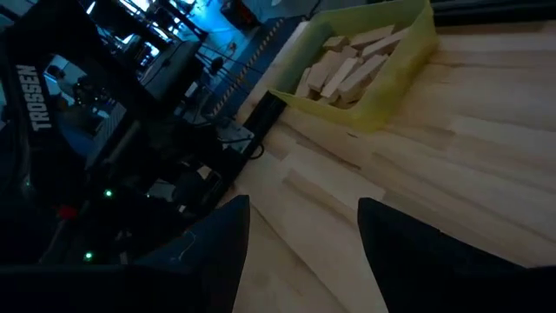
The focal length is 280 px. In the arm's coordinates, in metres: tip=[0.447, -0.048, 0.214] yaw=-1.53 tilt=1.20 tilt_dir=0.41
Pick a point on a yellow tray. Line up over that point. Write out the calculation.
Yellow tray: at (408, 13)
Going straight down, the gripper lands at: (477, 305)
Gap right in the picture ≈ 0.070 m, after correcting for the viewing angle (in raw pixels, the point is left of the landing spot)
Gap up in the picture ≈ 0.355 m
Picture right, in the arm's axes = (cos(yaw), sin(yaw)) = (cos(-1.53), sin(-1.53)) = (0.041, -0.999)
Picture up, in the arm's axes = (-sin(yaw), cos(yaw)) = (0.999, 0.041)
Move = gap right * picture right + gap up * picture up = 0.070 * (0.041, -0.999) + 0.355 * (0.999, 0.041) = (0.358, -0.055) m
Goal = tip + move = (0.447, -0.048) + (0.358, -0.055) = (0.805, -0.103) m
Distance to move = sqrt(0.358^2 + (-0.055)^2) = 0.362 m
Already lined up (within 0.02 m)? 0.362 >= 0.02, so no
